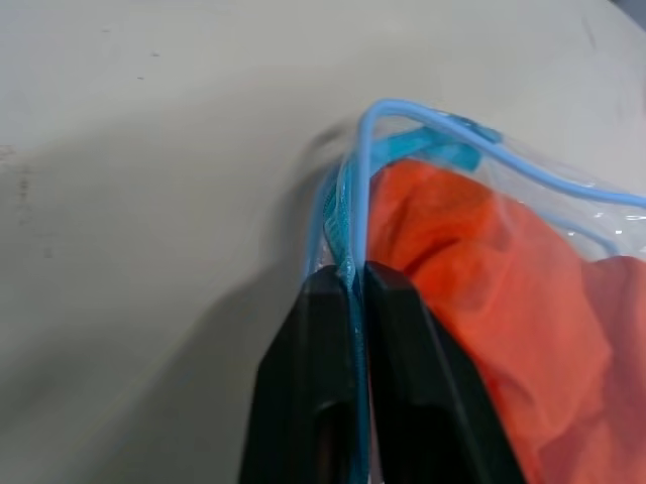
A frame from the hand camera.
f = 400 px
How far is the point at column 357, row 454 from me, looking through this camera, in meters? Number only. 0.069
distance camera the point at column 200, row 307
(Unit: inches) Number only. 4.2
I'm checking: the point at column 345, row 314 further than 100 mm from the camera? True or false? false
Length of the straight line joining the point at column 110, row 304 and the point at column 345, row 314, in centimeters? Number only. 6.2
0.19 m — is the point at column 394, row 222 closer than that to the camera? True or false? true
